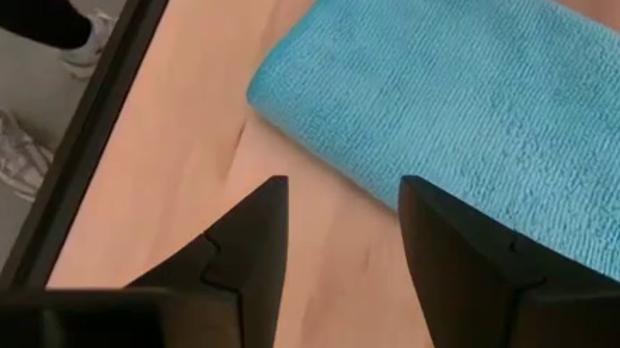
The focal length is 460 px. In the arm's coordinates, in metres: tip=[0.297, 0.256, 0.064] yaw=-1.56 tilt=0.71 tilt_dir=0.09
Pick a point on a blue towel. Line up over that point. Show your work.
Blue towel: pixel (438, 77)
Where the gripper would land: (346, 226)
Offset right in the image ≈ 0.042 m
Offset up in the image ≈ 0.064 m
Image right, in the arm's axes = (cos(yaw), sin(yaw)) = (cos(-1.56), sin(-1.56)) = (0.011, -1.000)
Image up, in the arm's axes = (-sin(yaw), cos(yaw)) = (1.000, 0.011)
Move = offset right × image right + offset up × image up = 0.042 × (0.011, -1.000) + 0.064 × (1.000, 0.011) = (0.064, -0.041) m
New position = tip + move = (0.297, 0.256) + (0.064, -0.041) = (0.361, 0.215) m
Distance to move = √(0.064² + (-0.041)²) = 0.076 m
Lined up already (within 0.02 m)? 0.076 ≥ 0.02, so no
